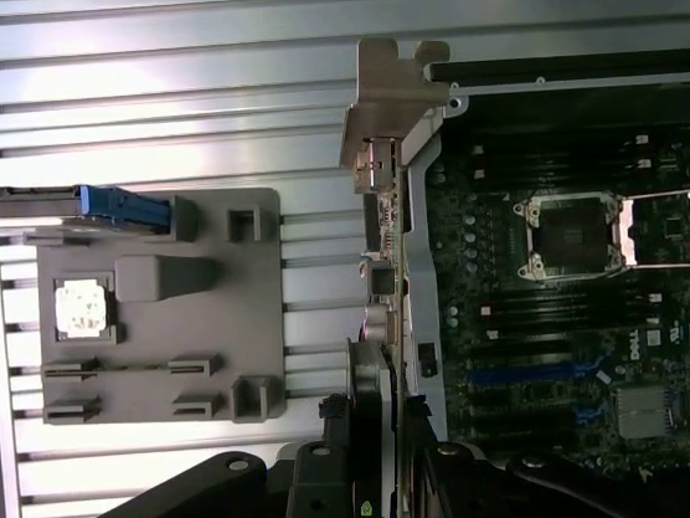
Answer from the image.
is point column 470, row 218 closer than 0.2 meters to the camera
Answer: no
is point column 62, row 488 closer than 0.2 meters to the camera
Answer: no
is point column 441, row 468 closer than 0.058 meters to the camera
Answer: no
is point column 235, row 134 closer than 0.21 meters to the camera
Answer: no
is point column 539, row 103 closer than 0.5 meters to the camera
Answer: yes
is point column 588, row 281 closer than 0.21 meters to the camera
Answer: no
